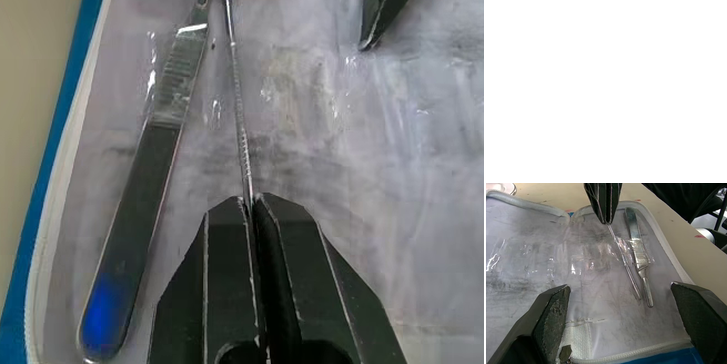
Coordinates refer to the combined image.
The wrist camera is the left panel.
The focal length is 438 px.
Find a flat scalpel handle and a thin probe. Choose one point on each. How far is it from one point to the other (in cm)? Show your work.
Flat scalpel handle: at (147, 173), depth ~ 11.6 cm
Thin probe: at (238, 93), depth ~ 13.0 cm
Gap across the image ~ 3.5 cm
Depth gap = 13.0 - 11.6 = 1.4 cm
Straight-line distance = sqrt(gap across the image**2 + depth gap**2) = sqrt(3.5**2 + 1.4**2) = 3.8 cm
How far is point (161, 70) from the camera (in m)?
0.129
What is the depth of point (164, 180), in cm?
11.7
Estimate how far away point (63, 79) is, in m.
0.130
